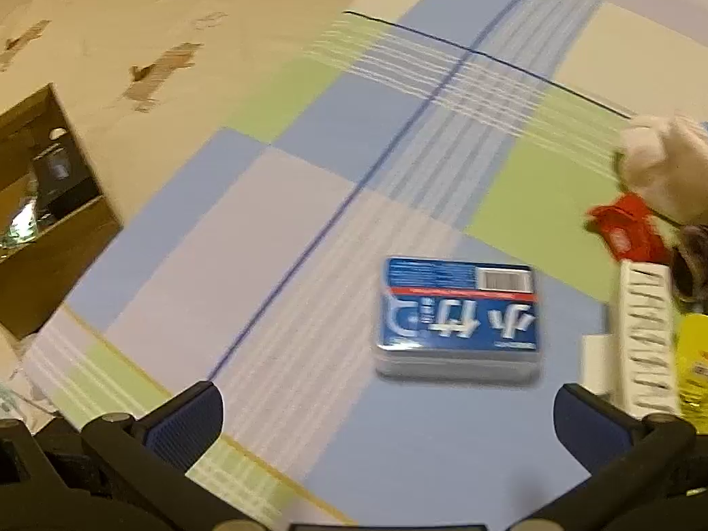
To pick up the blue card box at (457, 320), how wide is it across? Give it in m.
roughly 0.079 m
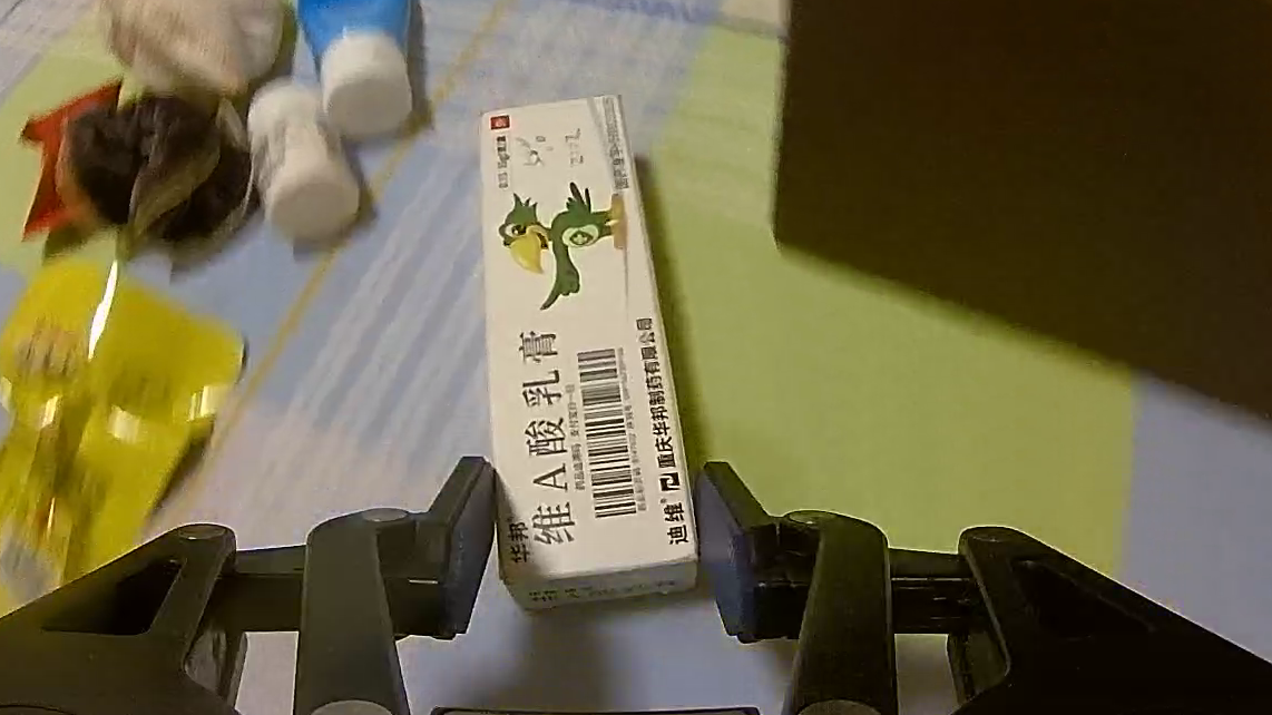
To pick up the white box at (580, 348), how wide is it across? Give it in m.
roughly 0.035 m
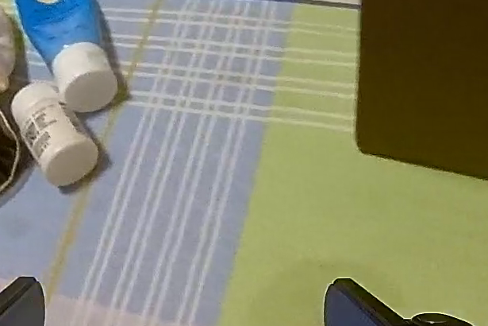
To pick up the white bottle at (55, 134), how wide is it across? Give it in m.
roughly 0.026 m
